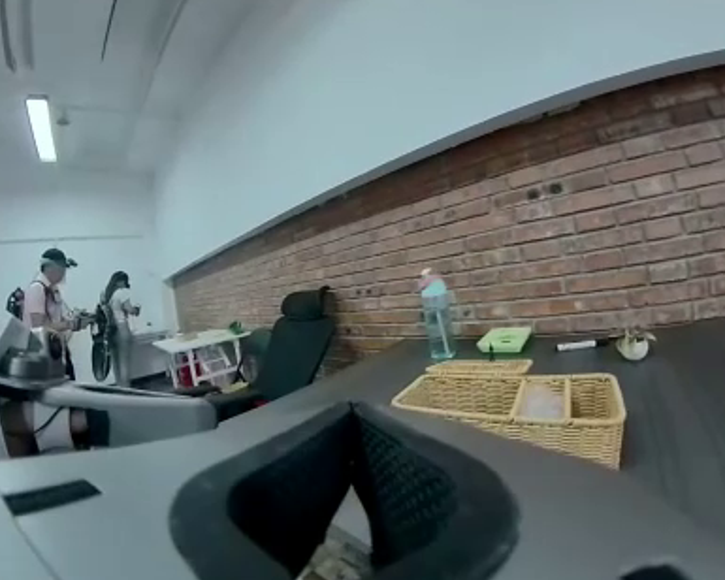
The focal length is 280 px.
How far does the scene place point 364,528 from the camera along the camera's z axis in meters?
0.287

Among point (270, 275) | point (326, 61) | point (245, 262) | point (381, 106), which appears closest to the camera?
point (381, 106)

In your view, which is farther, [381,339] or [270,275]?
[270,275]

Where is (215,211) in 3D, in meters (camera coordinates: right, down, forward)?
(-1.165, -0.607, 2.046)

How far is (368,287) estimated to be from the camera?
4.240ft

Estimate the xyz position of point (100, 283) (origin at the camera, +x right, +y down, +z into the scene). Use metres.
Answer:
(-3.634, -0.027, 3.124)

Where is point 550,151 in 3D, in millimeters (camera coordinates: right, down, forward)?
(583, -417, 723)

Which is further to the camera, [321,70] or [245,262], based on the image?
[245,262]

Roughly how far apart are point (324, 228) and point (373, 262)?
36.0cm

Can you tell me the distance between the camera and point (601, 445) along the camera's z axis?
0.797 ft

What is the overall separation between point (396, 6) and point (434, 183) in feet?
2.431

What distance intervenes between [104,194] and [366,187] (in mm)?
4359

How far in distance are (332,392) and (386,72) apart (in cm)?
111.2

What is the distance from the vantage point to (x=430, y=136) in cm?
84.1

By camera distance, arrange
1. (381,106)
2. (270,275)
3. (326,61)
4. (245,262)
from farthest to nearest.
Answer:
1. (245,262)
2. (270,275)
3. (326,61)
4. (381,106)

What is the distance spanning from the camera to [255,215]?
1.628 meters

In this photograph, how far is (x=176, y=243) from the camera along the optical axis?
9.767ft

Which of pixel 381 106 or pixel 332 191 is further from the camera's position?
pixel 332 191

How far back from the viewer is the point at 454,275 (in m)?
1.009

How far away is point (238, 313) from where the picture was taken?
7.468 ft

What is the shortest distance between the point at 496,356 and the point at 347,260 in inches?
32.20

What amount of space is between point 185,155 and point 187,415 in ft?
10.889

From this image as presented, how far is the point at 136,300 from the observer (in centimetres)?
347.2
